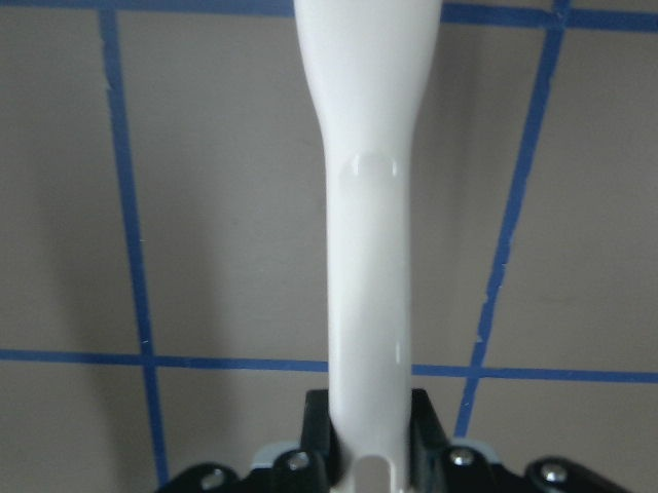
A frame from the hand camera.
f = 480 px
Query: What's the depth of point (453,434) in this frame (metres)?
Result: 0.378 metres.
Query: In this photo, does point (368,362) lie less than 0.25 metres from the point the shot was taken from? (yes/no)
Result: Yes.
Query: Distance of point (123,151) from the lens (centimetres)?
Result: 28.5 centimetres.
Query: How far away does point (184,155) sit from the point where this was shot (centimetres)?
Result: 28.6 centimetres.
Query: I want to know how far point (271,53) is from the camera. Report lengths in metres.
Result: 0.262 metres.
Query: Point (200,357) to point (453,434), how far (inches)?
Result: 8.1 inches.
